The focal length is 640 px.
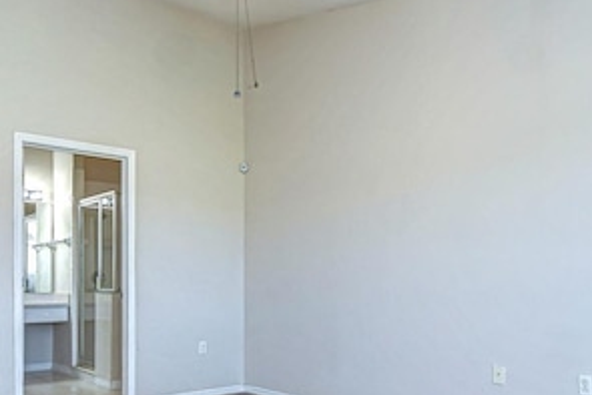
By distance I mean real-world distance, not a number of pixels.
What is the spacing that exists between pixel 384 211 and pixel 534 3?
166cm

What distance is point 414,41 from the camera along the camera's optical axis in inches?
186

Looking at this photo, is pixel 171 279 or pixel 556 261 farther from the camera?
pixel 171 279

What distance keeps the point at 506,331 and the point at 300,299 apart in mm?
1771

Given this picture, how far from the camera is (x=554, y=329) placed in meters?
3.92

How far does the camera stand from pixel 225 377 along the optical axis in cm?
556

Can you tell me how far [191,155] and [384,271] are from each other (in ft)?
6.45

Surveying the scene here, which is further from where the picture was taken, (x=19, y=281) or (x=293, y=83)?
(x=293, y=83)

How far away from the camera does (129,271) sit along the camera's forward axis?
505cm

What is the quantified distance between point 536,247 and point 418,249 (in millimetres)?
825

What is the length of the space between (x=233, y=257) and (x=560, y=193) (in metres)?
2.83

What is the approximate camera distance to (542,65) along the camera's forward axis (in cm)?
410

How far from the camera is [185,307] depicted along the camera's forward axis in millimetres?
5361

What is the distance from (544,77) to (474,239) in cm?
108

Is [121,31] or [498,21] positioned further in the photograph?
[121,31]

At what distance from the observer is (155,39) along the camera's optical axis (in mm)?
5353

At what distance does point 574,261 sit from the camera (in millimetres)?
3882

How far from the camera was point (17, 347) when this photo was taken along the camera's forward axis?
4.31m

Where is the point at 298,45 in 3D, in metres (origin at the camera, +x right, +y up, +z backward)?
(0.00, 1.26, -5.52)

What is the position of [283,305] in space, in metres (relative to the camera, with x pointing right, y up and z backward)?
(-0.11, -0.93, -5.43)

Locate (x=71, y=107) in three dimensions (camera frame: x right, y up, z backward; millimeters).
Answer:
(-1684, 666, -4775)
